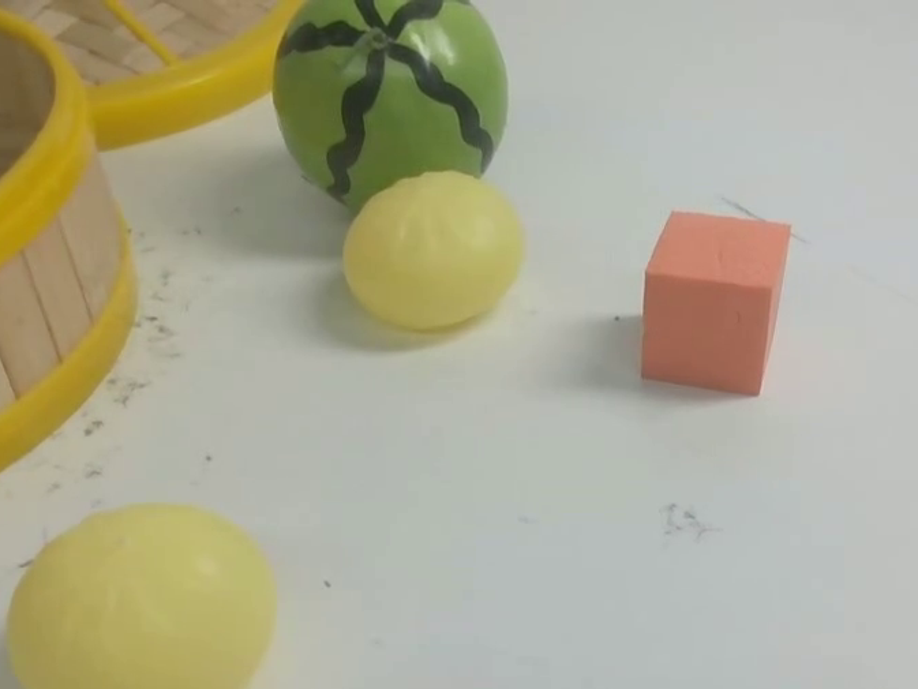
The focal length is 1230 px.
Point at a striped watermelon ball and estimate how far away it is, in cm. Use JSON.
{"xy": [389, 86], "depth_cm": 36.5}
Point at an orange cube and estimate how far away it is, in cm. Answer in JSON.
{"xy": [716, 270], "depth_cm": 32.3}
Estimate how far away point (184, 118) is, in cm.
46.1
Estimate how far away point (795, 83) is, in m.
0.477
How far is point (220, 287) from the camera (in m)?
0.392
